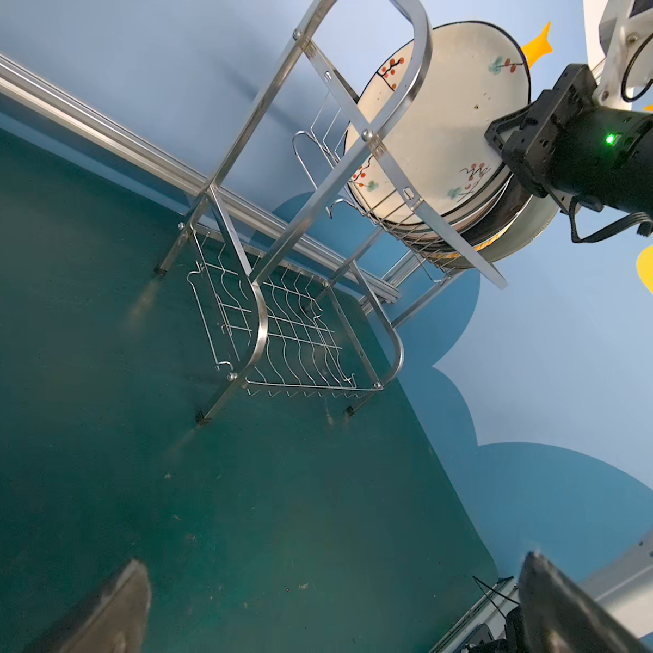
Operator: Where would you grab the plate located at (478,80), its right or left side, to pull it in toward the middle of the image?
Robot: left
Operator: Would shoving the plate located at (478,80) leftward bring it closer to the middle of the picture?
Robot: yes
